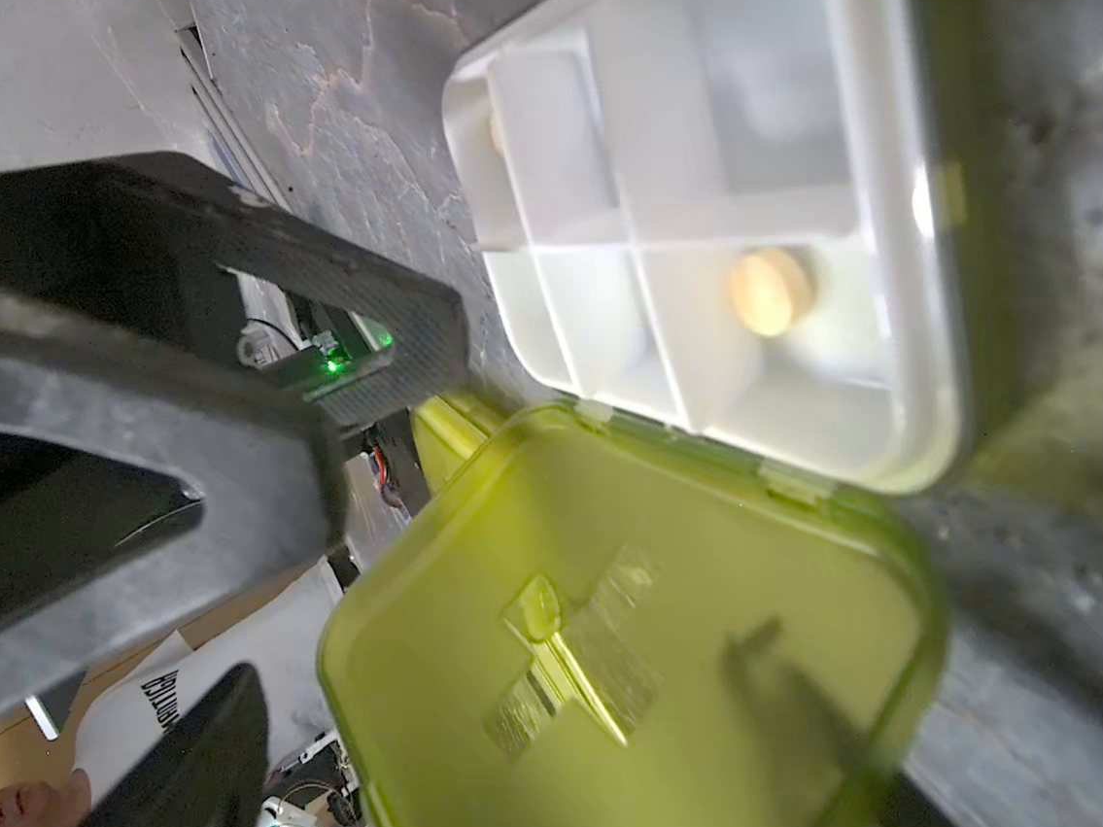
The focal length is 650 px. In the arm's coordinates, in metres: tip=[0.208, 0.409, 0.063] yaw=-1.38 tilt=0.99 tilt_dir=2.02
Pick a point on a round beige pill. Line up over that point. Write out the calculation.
Round beige pill: pixel (768, 282)
Going straight down, the gripper lands at: (780, 506)
Gap right in the picture: about -0.004 m
Gap up in the picture: about 0.051 m
Picture right, in the arm's axes = (cos(yaw), sin(yaw)) = (cos(-1.38), sin(-1.38)) = (0.190, -0.982)
Picture up, in the arm's axes = (-sin(yaw), cos(yaw)) = (0.982, 0.190)
Move = gap right * picture right + gap up * picture up = -0.004 * (0.190, -0.982) + 0.051 * (0.982, 0.190) = (0.049, 0.014) m
New position = tip + move = (0.208, 0.409) + (0.049, 0.014) = (0.257, 0.423) m
Distance to move = sqrt(0.049^2 + 0.014^2) = 0.051 m
Already lined up (within 0.02 m)? 0.051 >= 0.02, so no
